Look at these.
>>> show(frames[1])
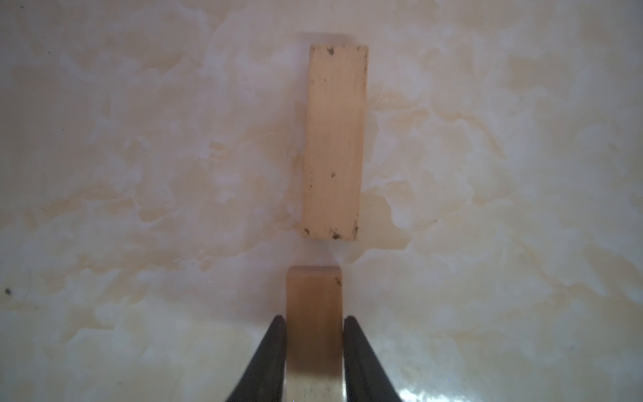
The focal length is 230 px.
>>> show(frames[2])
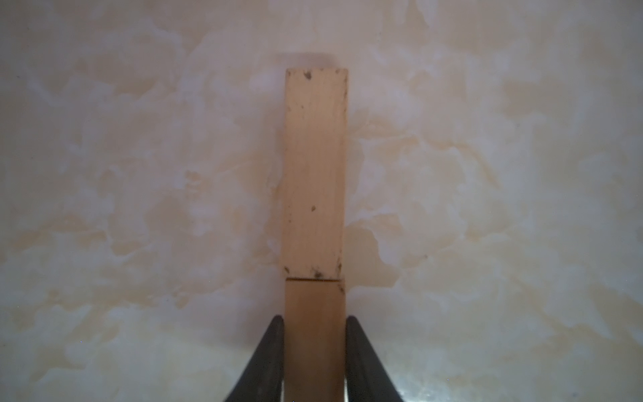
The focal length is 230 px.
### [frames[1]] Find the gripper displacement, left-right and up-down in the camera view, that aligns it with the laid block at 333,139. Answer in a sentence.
The offset is 0.8 cm right and 6.7 cm up.

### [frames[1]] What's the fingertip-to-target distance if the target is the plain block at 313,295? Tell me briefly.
Close to 1.8 cm.

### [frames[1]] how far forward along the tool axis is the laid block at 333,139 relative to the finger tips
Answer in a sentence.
I'd say 3.1 cm.

